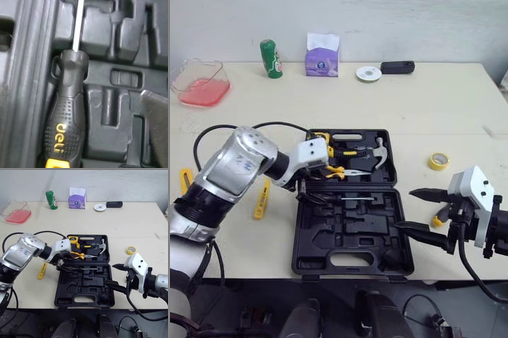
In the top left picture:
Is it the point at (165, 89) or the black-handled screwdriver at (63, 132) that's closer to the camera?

black-handled screwdriver at (63, 132)

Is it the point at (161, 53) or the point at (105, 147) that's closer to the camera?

point at (105, 147)

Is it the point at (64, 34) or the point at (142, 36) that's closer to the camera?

point at (64, 34)

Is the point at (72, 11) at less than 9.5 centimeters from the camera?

No

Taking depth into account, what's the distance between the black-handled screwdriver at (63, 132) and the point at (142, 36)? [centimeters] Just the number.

9.1

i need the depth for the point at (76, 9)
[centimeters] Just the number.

13.9

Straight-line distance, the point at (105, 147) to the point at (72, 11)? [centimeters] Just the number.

9.1

